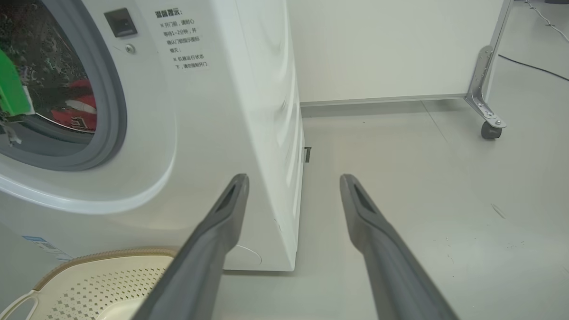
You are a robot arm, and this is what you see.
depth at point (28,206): 36.1 cm.
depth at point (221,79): 19.5 cm.
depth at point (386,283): 6.2 cm.
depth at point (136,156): 29.0 cm.
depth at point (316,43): 69.6 cm.
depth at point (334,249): 47.7 cm.
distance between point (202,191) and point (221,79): 15.5 cm.
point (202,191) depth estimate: 29.5 cm.
